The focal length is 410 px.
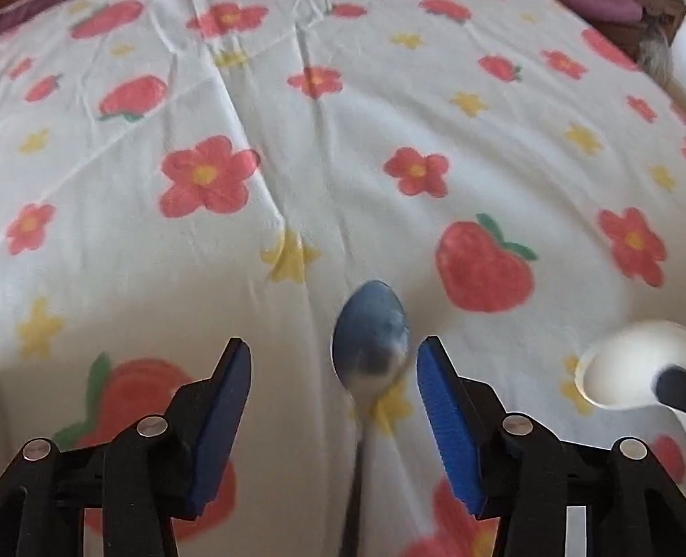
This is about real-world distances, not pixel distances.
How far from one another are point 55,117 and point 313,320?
23.3 centimetres

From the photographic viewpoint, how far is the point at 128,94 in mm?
229

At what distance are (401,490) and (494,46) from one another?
0.320 metres

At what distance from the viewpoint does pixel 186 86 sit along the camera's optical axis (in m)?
0.232

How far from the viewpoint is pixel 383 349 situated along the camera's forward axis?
5.94 inches

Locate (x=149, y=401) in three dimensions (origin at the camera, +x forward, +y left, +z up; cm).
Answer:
(14.5, 7.6, -5.0)

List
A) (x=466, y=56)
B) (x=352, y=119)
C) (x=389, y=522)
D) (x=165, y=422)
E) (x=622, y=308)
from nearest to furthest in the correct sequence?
1. (x=165, y=422)
2. (x=389, y=522)
3. (x=622, y=308)
4. (x=352, y=119)
5. (x=466, y=56)

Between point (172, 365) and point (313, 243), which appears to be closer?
point (172, 365)

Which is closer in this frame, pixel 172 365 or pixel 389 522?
pixel 389 522

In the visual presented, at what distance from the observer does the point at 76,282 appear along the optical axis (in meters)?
0.165

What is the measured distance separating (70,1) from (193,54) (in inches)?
10.65

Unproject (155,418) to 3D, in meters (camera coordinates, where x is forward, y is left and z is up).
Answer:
(0.078, 0.040, -0.031)

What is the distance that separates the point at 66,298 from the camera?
0.161m

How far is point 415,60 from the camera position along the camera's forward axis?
0.257 metres

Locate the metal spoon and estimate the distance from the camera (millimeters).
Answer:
(369, 344), 150 millimeters

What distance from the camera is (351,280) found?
0.576 ft

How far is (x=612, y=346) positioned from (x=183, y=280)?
7.18 inches

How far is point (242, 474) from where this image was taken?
0.136 meters
